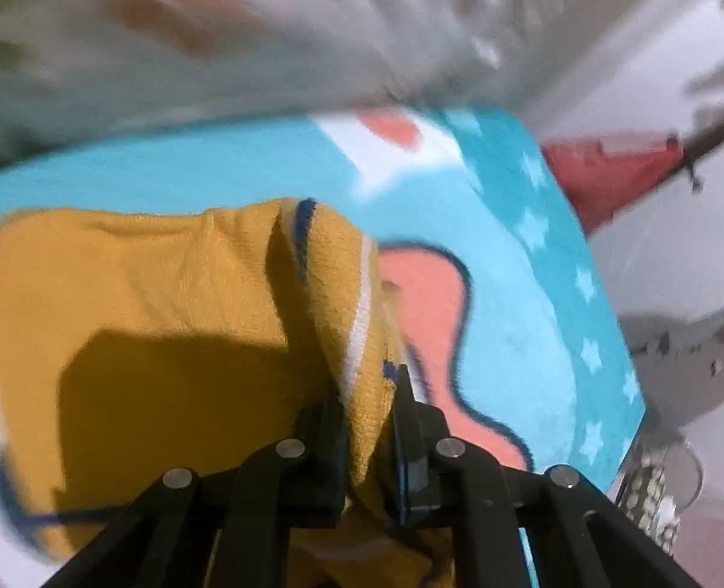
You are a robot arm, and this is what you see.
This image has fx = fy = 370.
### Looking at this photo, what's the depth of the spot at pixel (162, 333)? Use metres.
0.151 metres

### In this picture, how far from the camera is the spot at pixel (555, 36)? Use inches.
11.3 inches

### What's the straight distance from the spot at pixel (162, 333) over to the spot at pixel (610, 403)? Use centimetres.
46.1 centimetres

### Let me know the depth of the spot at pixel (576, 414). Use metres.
0.318 metres

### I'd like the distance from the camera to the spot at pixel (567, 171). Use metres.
0.563 metres

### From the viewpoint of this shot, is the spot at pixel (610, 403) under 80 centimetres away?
Yes

